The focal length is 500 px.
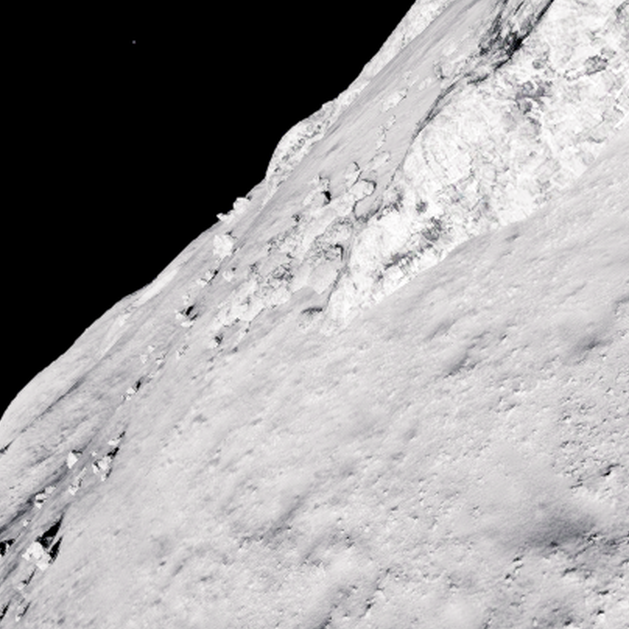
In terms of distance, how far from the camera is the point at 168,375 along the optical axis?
1946cm

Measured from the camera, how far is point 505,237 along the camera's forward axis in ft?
30.4

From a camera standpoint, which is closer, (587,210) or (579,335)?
(579,335)

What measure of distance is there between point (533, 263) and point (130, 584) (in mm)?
10718

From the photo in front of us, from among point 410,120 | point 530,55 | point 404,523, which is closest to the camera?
point 404,523

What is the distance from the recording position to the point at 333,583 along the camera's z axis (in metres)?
7.64

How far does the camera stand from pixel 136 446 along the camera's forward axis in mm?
17614

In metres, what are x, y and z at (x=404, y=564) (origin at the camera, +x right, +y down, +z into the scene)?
(1.21, 3.16, 6.88)

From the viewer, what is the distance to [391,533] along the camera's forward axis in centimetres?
734

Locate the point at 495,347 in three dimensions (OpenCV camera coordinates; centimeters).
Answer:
(293, 51, 785)

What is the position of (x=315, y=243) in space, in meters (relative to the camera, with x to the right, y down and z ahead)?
(0.08, -2.22, 14.99)

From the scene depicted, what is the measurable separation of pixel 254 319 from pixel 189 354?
438 centimetres

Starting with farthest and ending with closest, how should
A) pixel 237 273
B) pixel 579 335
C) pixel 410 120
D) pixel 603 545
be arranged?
pixel 237 273
pixel 410 120
pixel 579 335
pixel 603 545

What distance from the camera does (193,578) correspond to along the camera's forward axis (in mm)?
10410

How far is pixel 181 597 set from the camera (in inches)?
408

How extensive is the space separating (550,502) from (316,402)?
5.75 metres

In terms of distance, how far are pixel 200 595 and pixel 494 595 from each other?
6.03 m

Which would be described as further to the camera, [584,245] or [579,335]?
[584,245]

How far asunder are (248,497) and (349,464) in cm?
275

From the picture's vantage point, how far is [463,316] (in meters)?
8.94

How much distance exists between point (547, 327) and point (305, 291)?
8.01 m

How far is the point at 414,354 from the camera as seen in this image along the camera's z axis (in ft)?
30.7
